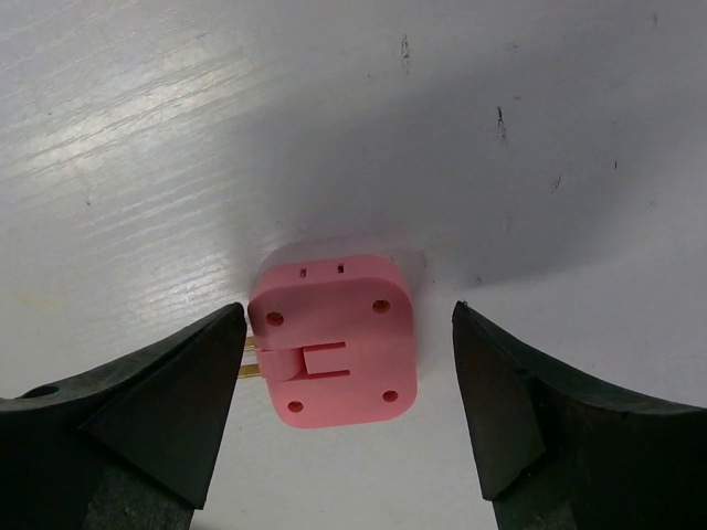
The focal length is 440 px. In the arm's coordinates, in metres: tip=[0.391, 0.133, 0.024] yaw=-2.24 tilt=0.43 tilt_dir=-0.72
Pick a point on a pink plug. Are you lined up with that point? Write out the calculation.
Pink plug: pixel (329, 319)
Where the gripper would land: (346, 316)
Offset right in the picture ≈ -0.006 m
Offset up in the picture ≈ 0.001 m
Picture right, in the arm's axes = (cos(yaw), sin(yaw)) = (cos(-2.24), sin(-2.24)) = (-0.620, -0.784)
Picture up, in the arm's axes = (-sin(yaw), cos(yaw)) = (0.784, -0.620)
Move = offset right × picture right + offset up × picture up = -0.006 × (-0.620, -0.784) + 0.001 × (0.784, -0.620) = (0.005, 0.004) m
Goal = tip + move = (0.391, 0.133) + (0.005, 0.004) = (0.396, 0.137) m
Length of the move = √(0.005² + 0.004²) = 0.006 m
Lined up (within 0.02 m)? 0.006 < 0.02, so yes
